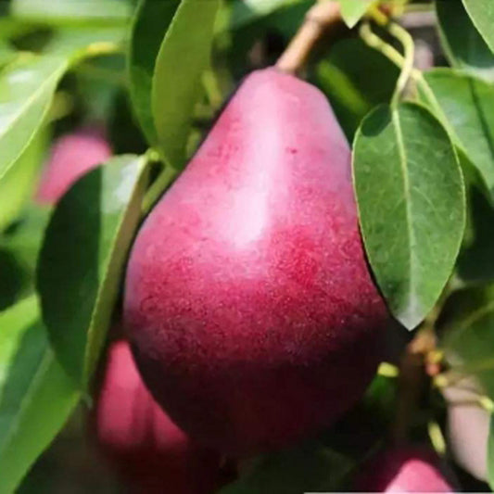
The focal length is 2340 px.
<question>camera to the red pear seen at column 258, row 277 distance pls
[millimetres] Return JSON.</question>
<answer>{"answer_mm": 589}</answer>
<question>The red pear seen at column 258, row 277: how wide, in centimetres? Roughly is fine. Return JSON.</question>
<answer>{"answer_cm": 6}</answer>
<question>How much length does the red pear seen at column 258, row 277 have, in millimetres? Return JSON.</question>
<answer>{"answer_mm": 98}</answer>
